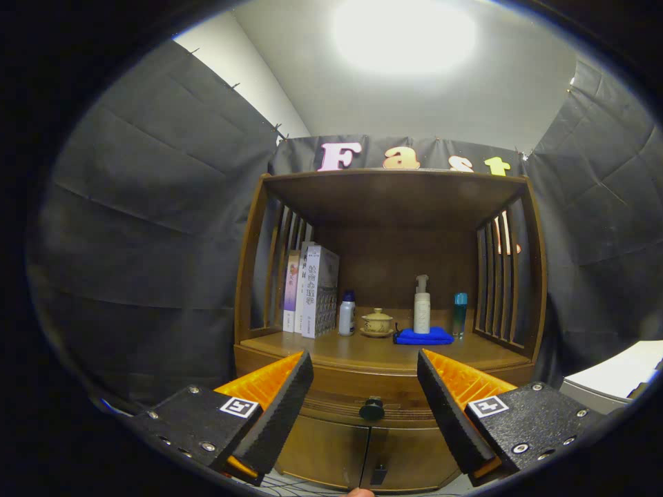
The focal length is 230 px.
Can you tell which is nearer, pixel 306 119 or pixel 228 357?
pixel 228 357

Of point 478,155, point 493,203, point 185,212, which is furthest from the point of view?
point 478,155

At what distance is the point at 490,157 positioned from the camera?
141.2cm

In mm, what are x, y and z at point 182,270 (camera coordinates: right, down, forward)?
(-647, 99, 815)

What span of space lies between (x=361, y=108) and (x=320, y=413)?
307.4 centimetres

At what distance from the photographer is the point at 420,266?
653mm

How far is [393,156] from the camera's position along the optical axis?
1.48 meters

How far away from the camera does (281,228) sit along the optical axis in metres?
0.56

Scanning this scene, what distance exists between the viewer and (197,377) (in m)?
0.71

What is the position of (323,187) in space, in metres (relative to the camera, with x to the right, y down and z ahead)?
(-0.020, -0.152, 0.476)

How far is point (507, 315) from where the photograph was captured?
362mm

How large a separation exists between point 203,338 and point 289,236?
70.8cm

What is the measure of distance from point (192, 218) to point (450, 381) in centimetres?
109.9

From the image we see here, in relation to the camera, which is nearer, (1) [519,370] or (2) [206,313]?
(1) [519,370]

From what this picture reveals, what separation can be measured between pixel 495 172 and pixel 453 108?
122.7 centimetres

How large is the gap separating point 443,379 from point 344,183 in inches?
17.03

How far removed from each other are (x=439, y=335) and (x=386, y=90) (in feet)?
8.94

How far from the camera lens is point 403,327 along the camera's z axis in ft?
2.01

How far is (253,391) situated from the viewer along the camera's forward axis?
0.288ft

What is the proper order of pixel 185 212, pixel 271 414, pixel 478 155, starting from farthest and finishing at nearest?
pixel 478 155
pixel 185 212
pixel 271 414

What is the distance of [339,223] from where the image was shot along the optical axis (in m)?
0.71

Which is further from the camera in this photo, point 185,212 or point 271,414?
point 185,212

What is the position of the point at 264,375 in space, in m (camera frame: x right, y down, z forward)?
(-0.042, 0.082, 0.107)
